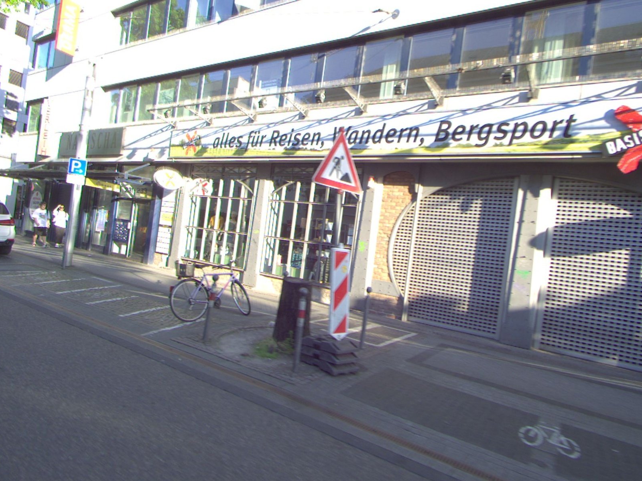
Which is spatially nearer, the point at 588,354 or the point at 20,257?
the point at 588,354

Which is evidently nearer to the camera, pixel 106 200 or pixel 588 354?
pixel 588 354

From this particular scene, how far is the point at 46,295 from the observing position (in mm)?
7990

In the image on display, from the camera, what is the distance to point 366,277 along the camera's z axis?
32.1ft

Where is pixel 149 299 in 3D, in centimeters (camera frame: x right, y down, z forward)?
(-358, 120, 853)

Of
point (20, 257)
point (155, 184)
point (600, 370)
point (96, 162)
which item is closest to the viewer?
point (600, 370)

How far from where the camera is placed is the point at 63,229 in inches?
690

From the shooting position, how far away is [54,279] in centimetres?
982

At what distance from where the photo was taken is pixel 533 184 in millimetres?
7806

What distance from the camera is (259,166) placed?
1223cm

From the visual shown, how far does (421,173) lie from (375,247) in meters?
2.04

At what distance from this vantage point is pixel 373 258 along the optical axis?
9771 mm

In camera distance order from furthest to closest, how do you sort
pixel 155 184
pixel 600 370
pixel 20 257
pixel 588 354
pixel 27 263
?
pixel 155 184 > pixel 20 257 > pixel 27 263 > pixel 588 354 > pixel 600 370

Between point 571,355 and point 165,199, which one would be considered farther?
point 165,199

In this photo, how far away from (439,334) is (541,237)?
2.78m

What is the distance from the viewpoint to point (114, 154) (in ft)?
52.4

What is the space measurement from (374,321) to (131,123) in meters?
12.6

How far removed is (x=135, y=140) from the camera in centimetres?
1529

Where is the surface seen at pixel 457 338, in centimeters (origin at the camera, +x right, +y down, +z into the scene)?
(281, 193, 793)

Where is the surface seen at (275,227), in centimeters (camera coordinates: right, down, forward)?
(-139, -37, 1230)

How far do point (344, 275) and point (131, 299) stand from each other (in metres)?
5.36

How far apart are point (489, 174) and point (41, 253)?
15.1 meters

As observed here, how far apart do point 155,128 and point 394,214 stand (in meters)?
9.76
